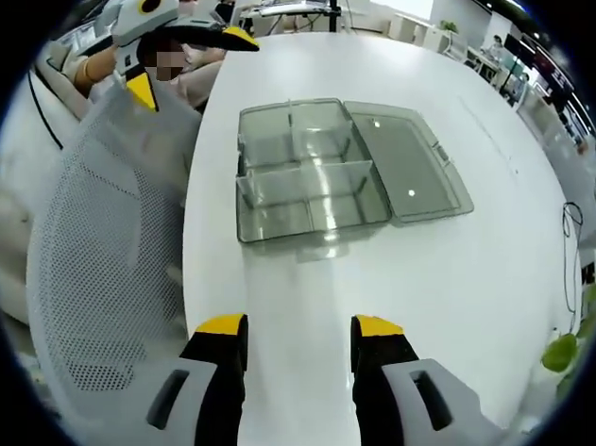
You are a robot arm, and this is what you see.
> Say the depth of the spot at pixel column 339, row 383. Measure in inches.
About 5.0 inches.
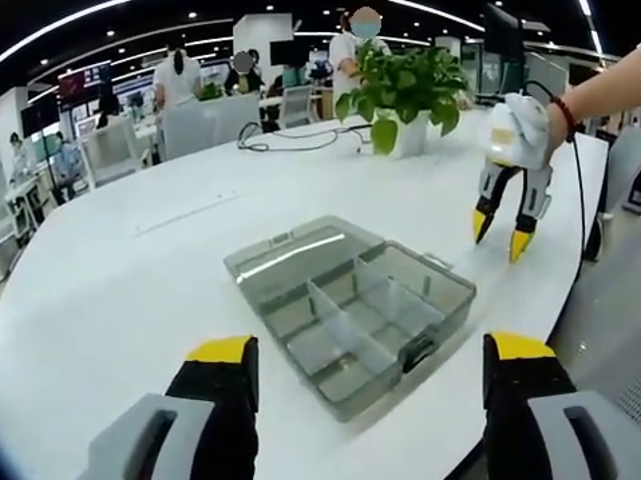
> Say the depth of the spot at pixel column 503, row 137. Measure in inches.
About 8.5 inches.
